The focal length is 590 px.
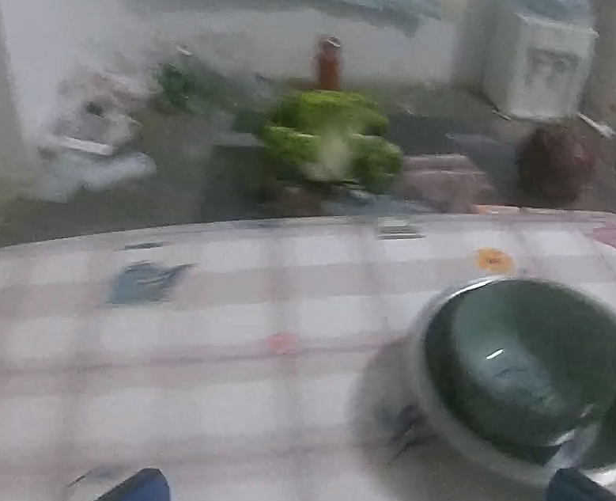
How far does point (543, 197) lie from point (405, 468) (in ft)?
1.480

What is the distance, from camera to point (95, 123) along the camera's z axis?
1.725m

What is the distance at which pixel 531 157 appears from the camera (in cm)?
66.6

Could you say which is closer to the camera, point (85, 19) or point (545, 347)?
point (545, 347)

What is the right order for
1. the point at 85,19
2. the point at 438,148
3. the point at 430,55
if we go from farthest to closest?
the point at 430,55 → the point at 85,19 → the point at 438,148

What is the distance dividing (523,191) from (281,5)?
4.961 feet

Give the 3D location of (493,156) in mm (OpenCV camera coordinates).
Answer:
(247, -132, 764)

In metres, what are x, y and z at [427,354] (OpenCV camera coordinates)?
(0.072, 0.063, 0.349)

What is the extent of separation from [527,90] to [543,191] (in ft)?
4.614

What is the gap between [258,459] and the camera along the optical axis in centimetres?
33.8

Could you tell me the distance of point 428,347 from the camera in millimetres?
353

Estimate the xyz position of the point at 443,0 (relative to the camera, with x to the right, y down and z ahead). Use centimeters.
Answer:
(45.8, -90.6, 194.0)

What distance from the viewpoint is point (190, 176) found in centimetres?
155.8

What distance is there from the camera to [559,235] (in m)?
0.533

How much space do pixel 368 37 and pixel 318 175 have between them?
60.30 inches

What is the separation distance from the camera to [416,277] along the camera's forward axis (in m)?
0.475

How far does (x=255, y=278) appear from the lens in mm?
469

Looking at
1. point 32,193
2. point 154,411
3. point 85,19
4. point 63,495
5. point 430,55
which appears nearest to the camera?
point 63,495

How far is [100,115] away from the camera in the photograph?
1.754 m

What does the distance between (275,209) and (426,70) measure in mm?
1653

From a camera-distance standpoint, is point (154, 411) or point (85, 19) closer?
point (154, 411)

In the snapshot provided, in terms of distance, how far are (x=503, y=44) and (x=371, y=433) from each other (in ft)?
6.116

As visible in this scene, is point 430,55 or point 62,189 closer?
point 62,189
